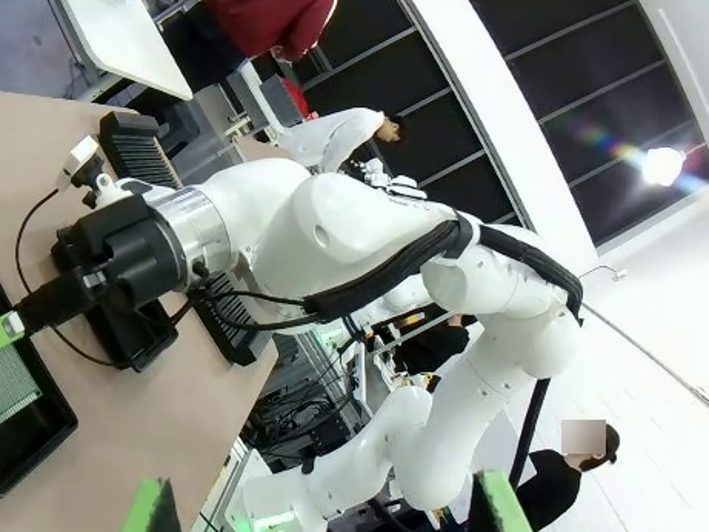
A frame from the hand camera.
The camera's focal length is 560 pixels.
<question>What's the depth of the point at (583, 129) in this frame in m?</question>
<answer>It's roughly 4.72 metres from the lens.</answer>
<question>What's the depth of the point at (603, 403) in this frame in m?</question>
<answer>It's roughly 3.51 metres from the lens.</answer>
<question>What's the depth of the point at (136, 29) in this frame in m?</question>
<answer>It's roughly 1.33 metres from the lens.</answer>
